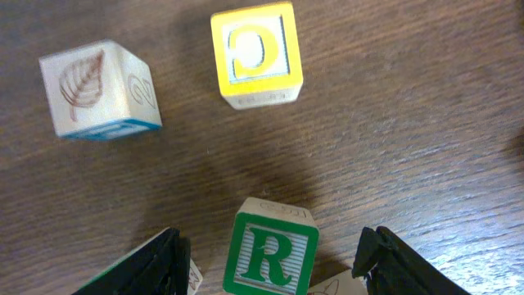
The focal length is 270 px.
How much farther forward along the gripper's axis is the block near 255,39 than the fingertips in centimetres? 3.6 cm.
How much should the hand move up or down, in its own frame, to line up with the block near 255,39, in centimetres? Up by 6.6 cm.
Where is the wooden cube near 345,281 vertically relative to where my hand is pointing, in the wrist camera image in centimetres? Down by 3.8 cm.
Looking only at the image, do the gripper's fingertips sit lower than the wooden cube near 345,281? No.
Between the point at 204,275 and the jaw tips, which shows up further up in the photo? The jaw tips.
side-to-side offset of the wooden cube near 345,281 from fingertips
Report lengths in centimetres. Right by 4.0 cm.
